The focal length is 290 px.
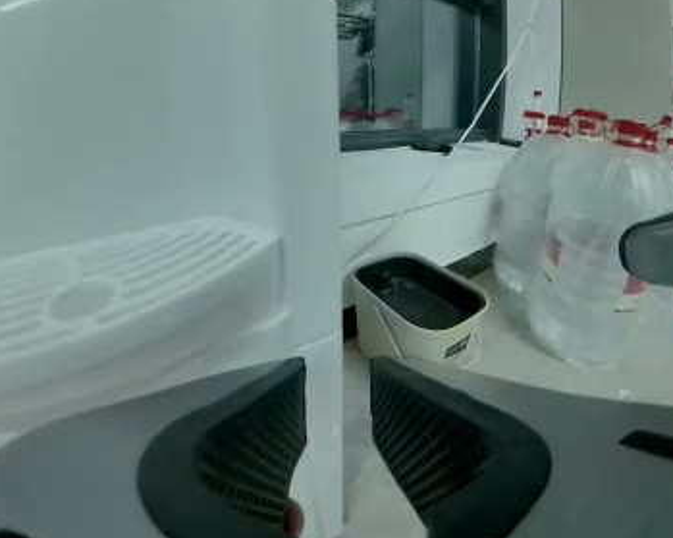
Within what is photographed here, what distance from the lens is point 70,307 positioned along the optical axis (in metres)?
0.068

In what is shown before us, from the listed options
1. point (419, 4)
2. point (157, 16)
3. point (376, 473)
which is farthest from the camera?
point (419, 4)

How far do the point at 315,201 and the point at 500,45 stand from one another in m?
1.372

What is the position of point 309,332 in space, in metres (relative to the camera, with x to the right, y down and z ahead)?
(-0.012, 0.029, 0.133)

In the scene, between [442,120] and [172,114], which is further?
[442,120]

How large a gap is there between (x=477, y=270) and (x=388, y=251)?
0.400 m

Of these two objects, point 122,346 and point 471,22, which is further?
point 471,22

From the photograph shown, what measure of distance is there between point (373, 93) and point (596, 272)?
0.896 m

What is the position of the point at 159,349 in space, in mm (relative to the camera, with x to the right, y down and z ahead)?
(-55, 27, 84)

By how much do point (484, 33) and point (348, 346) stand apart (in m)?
1.334

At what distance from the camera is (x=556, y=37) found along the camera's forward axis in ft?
2.365

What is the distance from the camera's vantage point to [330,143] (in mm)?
99

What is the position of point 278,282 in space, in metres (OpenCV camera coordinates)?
(-0.022, 0.005, 0.112)

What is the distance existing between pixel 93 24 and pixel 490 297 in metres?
0.884

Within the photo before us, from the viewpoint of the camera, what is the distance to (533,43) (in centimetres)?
79.8

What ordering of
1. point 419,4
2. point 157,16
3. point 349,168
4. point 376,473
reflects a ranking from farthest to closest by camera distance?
1. point 419,4
2. point 349,168
3. point 376,473
4. point 157,16

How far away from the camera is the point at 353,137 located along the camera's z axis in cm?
79.2

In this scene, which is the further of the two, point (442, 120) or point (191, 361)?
point (442, 120)

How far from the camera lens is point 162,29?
71 mm

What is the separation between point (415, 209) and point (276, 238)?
0.561 meters

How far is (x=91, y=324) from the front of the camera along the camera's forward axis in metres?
0.065

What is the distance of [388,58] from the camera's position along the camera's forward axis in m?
0.922

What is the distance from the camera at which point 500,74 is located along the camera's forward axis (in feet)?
3.146
